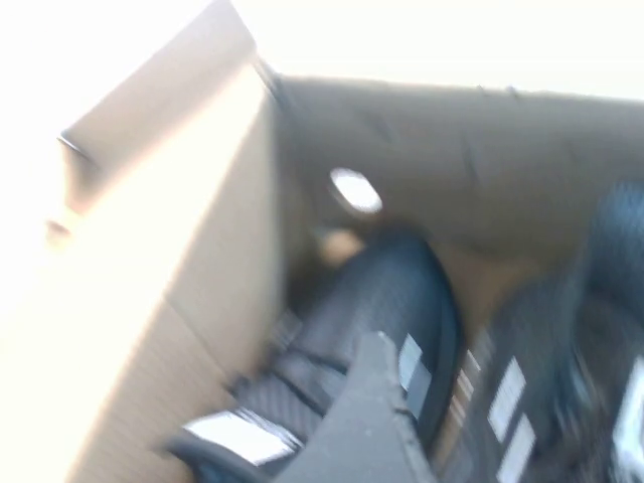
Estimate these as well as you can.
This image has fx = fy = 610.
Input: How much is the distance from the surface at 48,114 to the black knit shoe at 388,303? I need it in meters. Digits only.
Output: 0.268
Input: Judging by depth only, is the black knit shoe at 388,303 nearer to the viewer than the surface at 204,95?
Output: yep
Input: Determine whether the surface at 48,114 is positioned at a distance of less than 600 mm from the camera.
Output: yep
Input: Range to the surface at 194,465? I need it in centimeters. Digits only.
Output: 22.8
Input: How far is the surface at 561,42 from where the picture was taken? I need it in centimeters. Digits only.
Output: 46.9
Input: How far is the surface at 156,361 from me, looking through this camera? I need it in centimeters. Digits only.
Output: 25.8
